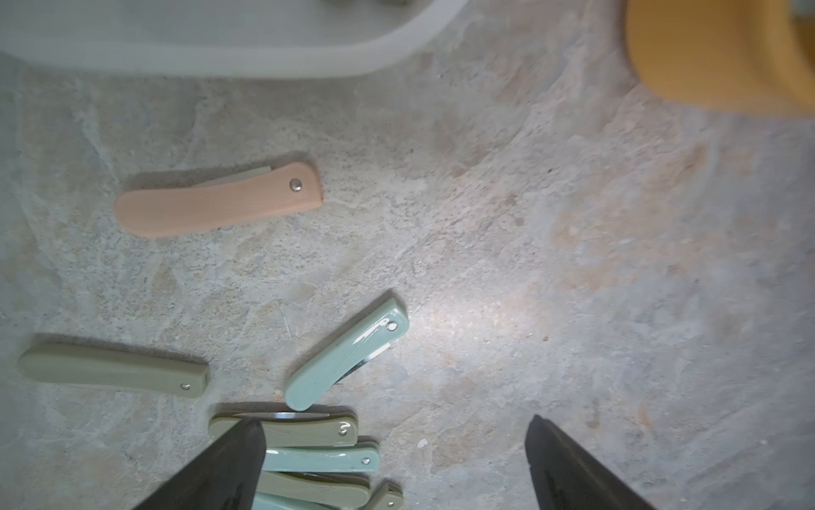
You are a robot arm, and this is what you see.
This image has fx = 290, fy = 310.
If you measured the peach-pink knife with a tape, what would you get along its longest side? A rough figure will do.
10 centimeters
